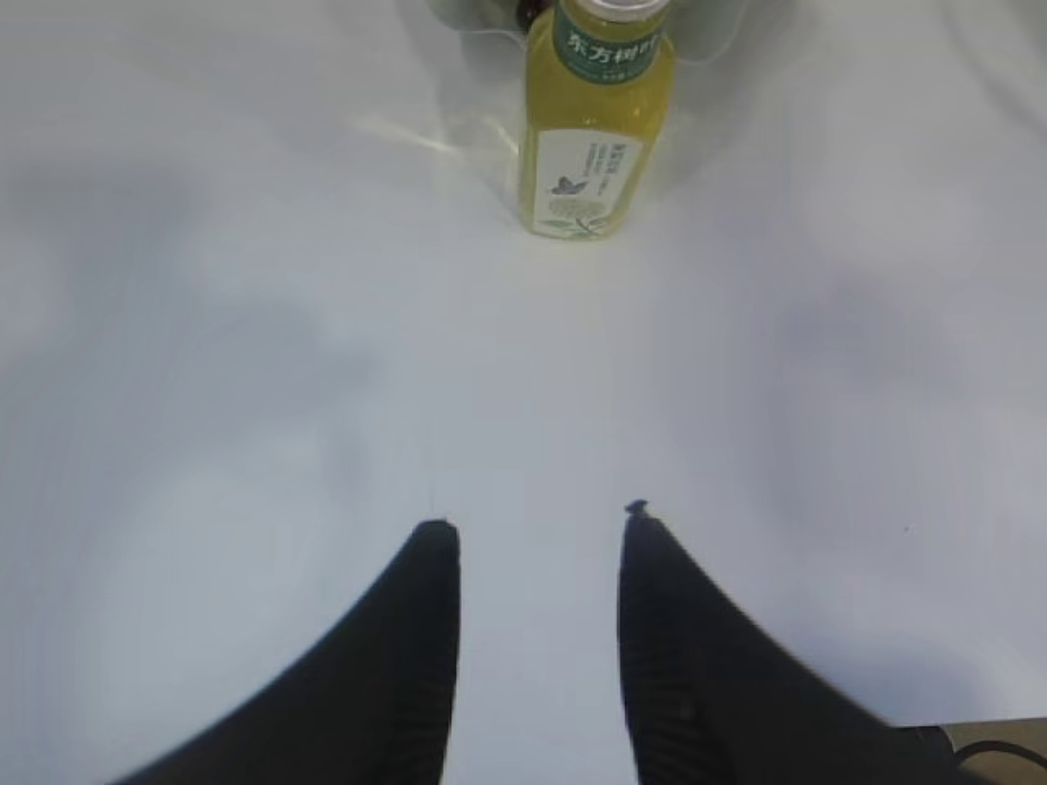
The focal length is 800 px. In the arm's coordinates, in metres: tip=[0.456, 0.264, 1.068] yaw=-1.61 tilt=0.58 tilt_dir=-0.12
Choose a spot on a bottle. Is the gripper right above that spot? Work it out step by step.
Bottle: pixel (596, 121)
Going straight down, the gripper lands at: (498, 548)
Offset right in the picture: about 0.035 m
Offset up in the picture: about 0.170 m
Picture right, in the arm's axes = (cos(yaw), sin(yaw)) = (cos(-1.61), sin(-1.61)) = (-0.039, -0.999)
Picture up, in the arm's axes = (-sin(yaw), cos(yaw)) = (0.999, -0.039)
Move = offset right * picture right + offset up * picture up = 0.035 * (-0.039, -0.999) + 0.170 * (0.999, -0.039) = (0.168, -0.042) m
New position = tip + move = (0.456, 0.264) + (0.168, -0.042) = (0.624, 0.222) m
Distance to move = sqrt(0.168^2 + (-0.042)^2) = 0.173 m
Lined up (within 0.02 m)? 0.173 >= 0.02, so no
